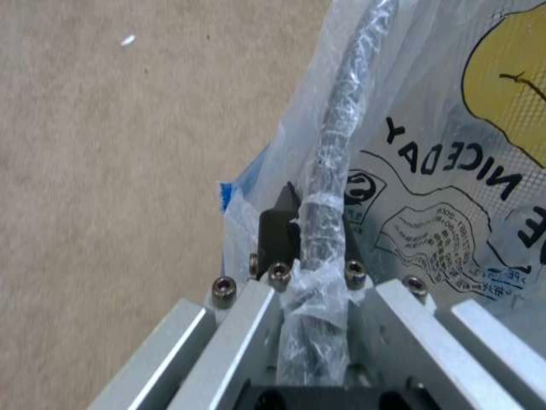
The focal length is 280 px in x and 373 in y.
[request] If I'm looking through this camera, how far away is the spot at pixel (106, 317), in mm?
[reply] Approximately 365 millimetres
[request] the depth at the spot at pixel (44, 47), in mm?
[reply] Approximately 494 millimetres
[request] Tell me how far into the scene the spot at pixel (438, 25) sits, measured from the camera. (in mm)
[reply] Approximately 154 millimetres
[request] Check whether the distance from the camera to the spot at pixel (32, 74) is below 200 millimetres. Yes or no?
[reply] No
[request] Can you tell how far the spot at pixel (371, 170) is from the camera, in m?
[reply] Approximately 0.214 metres
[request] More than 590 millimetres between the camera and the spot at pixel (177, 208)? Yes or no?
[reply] No
